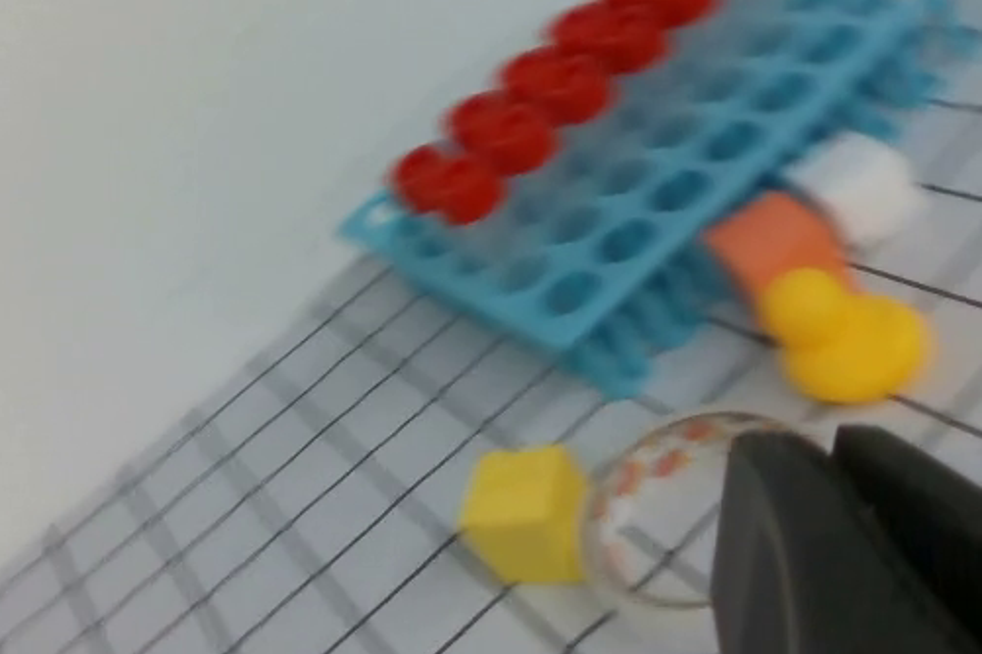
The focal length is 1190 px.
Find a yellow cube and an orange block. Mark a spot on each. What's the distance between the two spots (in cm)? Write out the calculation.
Yellow cube: at (522, 504), depth ≈ 41.2 cm
Orange block: at (771, 239), depth ≈ 44.5 cm
Difference across the image ≈ 13.2 cm
Depth difference = 44.5 - 41.2 = 3.3 cm
Total distance = √(difference across the image² + depth difference²) = √(13.2² + 3.3²) = 13.6 cm
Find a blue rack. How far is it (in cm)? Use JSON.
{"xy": [835, 40], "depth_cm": 50.7}
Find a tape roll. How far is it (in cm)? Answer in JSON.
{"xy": [679, 457], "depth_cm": 43.0}
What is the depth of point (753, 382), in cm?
44.8
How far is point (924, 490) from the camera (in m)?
0.097
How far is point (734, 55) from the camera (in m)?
0.513
